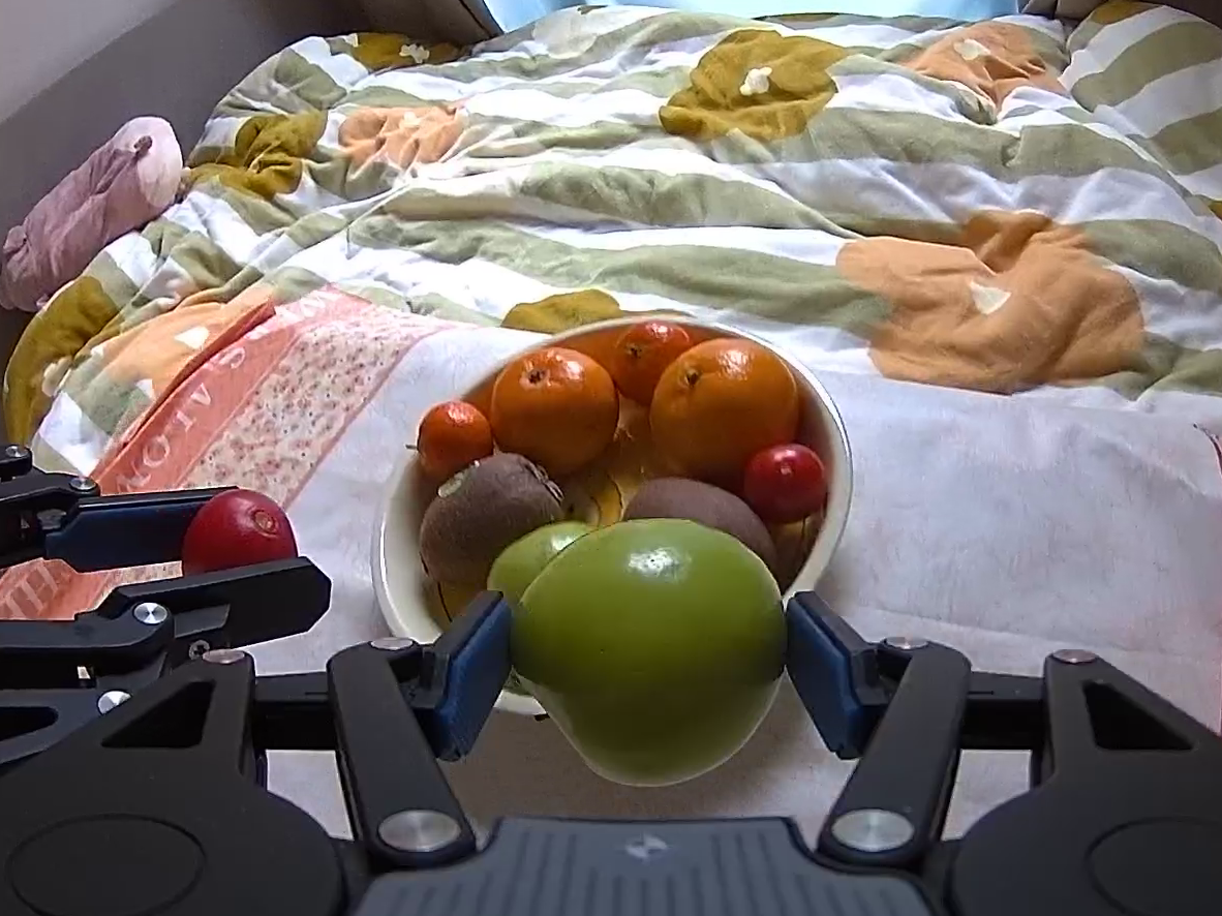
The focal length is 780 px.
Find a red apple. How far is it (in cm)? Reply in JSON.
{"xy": [240, 529], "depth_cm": 15.7}
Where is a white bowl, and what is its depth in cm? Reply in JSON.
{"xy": [834, 452], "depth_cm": 28.9}
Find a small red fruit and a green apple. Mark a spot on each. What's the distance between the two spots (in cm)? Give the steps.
Small red fruit: pixel (785, 480), depth ≈ 27.5 cm
Green apple: pixel (648, 664), depth ≈ 12.1 cm
Difference across the image ≈ 5.4 cm
Depth difference = 27.5 - 12.1 = 15.4 cm
Straight-line distance = sqrt(difference across the image^2 + depth difference^2) = sqrt(5.4^2 + 15.4^2) = 16.3 cm
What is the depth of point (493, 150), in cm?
103.6
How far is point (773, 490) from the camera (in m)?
0.276
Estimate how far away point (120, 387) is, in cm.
83.7
